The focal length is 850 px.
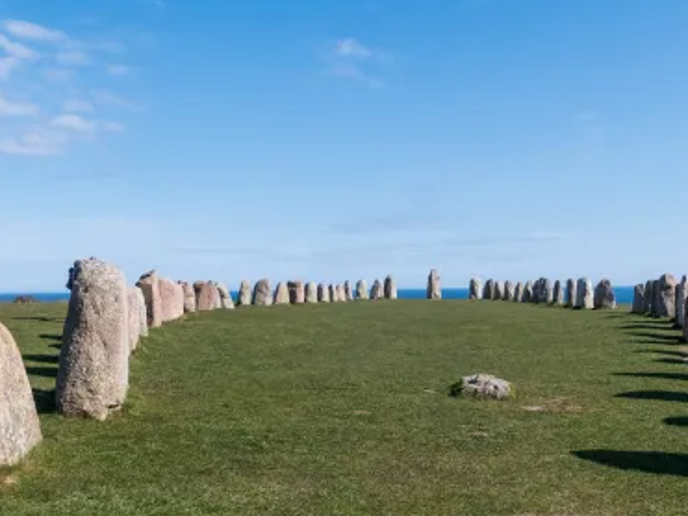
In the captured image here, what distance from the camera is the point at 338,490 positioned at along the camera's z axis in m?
9.96

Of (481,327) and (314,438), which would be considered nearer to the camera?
(314,438)

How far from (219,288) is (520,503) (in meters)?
32.6

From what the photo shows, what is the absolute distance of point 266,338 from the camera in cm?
2520

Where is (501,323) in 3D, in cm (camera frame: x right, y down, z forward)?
(577, 242, 3077)

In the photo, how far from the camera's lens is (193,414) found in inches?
562

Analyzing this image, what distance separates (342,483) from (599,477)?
3.19 m

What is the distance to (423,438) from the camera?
1237 cm

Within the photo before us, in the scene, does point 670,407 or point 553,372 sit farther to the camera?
point 553,372

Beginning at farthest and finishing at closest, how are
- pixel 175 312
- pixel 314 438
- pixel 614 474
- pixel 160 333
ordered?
pixel 175 312 > pixel 160 333 > pixel 314 438 > pixel 614 474

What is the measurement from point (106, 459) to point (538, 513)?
18.7 ft

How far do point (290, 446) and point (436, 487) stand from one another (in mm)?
2734

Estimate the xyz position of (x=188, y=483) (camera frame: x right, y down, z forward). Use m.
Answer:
(-1.84, 2.69, 10.29)

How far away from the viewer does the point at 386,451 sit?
38.3 ft

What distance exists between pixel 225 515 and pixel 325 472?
6.30 ft

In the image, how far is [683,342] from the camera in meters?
24.2

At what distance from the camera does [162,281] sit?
1152 inches

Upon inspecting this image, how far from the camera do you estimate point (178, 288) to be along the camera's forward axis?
105 ft

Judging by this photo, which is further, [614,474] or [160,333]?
[160,333]

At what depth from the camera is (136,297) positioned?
22.5 meters

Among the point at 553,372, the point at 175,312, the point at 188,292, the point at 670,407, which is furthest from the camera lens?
the point at 188,292

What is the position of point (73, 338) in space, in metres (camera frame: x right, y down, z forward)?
(-4.26, 1.28, 13.83)

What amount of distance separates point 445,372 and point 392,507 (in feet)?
31.5
